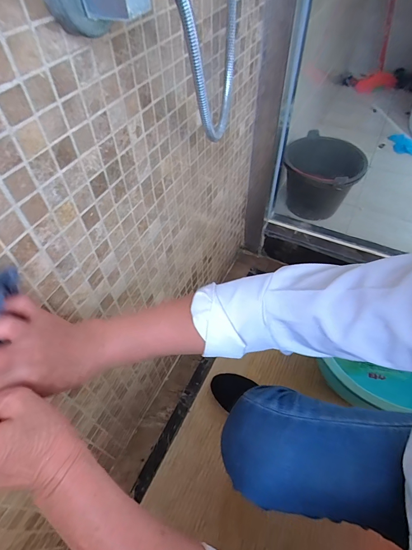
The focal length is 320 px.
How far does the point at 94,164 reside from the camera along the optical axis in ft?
1.168

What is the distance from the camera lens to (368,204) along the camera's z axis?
4.101ft

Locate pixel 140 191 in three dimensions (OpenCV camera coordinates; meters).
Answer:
(-0.092, -0.118, 0.456)

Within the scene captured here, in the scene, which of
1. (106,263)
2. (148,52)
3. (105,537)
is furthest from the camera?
(106,263)

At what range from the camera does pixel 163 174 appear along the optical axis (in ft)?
1.635

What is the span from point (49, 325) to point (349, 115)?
69.28 inches

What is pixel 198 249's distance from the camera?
29.49 inches

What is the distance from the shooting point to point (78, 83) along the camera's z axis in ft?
0.987

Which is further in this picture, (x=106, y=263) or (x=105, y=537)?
(x=106, y=263)

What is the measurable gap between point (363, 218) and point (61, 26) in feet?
3.960

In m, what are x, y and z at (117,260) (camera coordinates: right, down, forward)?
(-0.127, -0.021, 0.460)

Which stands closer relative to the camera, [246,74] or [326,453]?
[326,453]

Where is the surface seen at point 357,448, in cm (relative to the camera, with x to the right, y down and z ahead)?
(15.5, 17.7, 32.8)

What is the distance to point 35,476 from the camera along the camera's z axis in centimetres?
24.6

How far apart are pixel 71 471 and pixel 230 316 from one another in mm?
202

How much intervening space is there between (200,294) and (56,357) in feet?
0.531

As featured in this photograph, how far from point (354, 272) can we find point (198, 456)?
0.609m

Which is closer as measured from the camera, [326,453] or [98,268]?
[326,453]

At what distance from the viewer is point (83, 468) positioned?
0.258 meters

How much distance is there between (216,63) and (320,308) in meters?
0.438

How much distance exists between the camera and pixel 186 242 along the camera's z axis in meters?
0.670

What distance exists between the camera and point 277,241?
104.1 cm

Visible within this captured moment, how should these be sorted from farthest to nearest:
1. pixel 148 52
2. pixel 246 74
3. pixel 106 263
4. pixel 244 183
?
pixel 244 183
pixel 246 74
pixel 106 263
pixel 148 52
